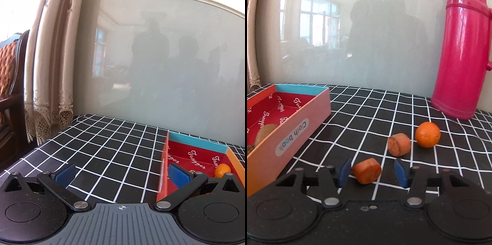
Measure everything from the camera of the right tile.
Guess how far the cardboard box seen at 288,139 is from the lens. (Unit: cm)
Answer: It's about 16.2 centimetres away.
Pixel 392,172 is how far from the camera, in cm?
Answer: Estimated at 16.7 centimetres.
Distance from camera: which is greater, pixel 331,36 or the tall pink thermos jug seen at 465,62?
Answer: Pixel 331,36, it's more distant.
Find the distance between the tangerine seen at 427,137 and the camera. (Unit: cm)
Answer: Depth: 18.9 centimetres.
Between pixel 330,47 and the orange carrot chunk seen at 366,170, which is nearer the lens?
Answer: Going with the orange carrot chunk seen at 366,170.
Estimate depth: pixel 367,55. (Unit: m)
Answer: I'd say 0.402 metres.
